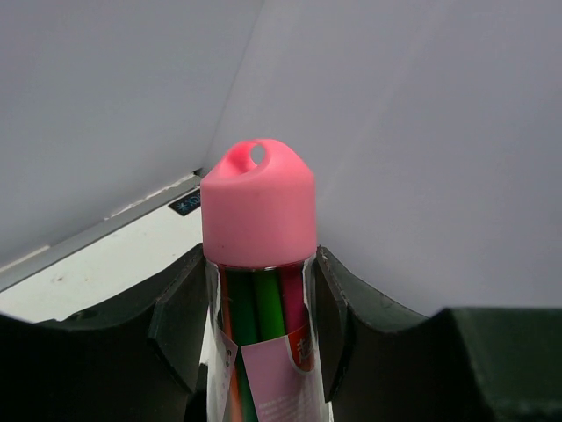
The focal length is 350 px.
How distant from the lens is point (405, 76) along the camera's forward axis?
52.0 centimetres

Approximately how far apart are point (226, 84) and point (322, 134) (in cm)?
19.4

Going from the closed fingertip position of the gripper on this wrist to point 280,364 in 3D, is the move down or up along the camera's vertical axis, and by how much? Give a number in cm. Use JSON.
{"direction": "down", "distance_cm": 3.4}

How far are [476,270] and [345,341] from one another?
0.610 m

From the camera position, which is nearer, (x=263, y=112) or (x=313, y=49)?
(x=313, y=49)

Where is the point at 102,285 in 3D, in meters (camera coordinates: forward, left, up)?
(0.408, 0.205, -0.084)

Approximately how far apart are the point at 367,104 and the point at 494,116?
0.183 metres

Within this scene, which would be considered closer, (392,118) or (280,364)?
(280,364)

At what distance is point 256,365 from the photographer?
11.6 cm

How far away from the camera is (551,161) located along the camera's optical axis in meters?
0.488

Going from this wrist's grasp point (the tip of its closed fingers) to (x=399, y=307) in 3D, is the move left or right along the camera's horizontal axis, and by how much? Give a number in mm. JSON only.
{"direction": "right", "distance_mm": 36}

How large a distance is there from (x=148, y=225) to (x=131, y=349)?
1.569ft

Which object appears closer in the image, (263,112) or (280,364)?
(280,364)

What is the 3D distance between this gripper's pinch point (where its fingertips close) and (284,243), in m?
0.035

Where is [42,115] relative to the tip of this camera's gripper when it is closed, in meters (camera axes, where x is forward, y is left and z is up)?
(0.177, 0.216, 0.111)

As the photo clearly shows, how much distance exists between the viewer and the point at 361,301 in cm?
8.6

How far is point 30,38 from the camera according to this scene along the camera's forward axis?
278 millimetres

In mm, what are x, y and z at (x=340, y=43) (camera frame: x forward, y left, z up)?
(539, -104, 268)

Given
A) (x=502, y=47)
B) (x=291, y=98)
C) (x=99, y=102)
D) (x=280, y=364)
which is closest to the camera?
(x=280, y=364)

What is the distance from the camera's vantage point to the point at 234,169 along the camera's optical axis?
4.90 inches

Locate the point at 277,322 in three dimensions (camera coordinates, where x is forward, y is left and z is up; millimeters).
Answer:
(116, -1, -36)

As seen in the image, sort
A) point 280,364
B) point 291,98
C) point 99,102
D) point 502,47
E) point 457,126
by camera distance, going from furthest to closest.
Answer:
1. point 291,98
2. point 457,126
3. point 502,47
4. point 99,102
5. point 280,364

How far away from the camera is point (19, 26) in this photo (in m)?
0.267

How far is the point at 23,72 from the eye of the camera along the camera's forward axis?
0.288m

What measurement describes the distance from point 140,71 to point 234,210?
36.9cm

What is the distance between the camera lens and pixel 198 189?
642mm

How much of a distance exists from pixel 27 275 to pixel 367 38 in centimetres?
55.4
